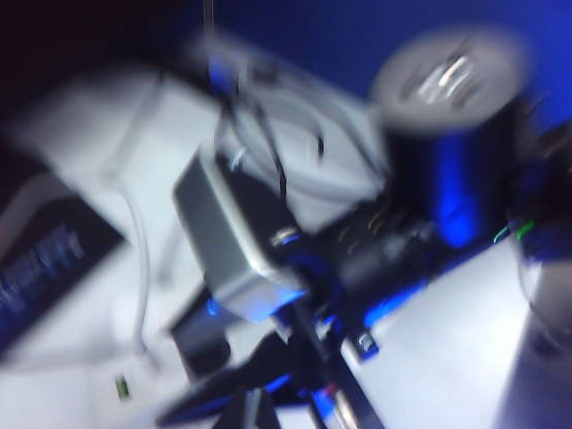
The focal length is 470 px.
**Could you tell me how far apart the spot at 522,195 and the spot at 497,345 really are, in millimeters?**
327 mm

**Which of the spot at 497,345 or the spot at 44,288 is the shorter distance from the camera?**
The spot at 44,288

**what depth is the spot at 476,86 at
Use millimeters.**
180 mm

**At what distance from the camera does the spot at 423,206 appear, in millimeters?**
217 mm

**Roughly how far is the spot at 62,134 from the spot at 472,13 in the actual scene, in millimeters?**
488 mm

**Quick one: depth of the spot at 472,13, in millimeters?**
531 mm

